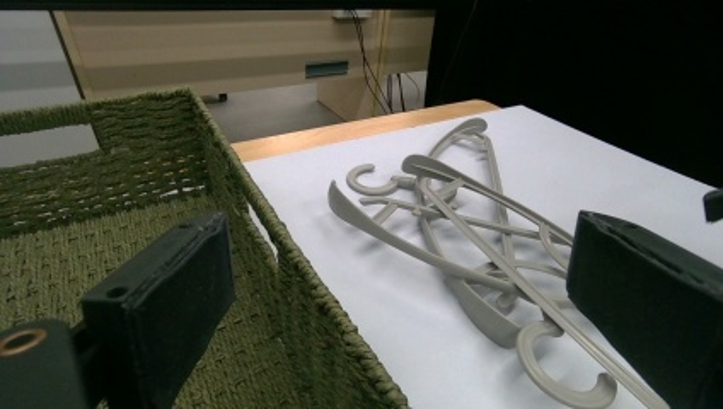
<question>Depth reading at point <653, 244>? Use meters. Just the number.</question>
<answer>0.074</answer>
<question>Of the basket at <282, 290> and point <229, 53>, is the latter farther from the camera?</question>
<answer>yep</answer>
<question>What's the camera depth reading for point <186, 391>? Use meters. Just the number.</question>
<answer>0.231</answer>
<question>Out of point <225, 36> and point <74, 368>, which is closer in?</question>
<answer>point <74, 368></answer>
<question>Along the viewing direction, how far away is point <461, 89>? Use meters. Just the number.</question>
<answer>1.474</answer>
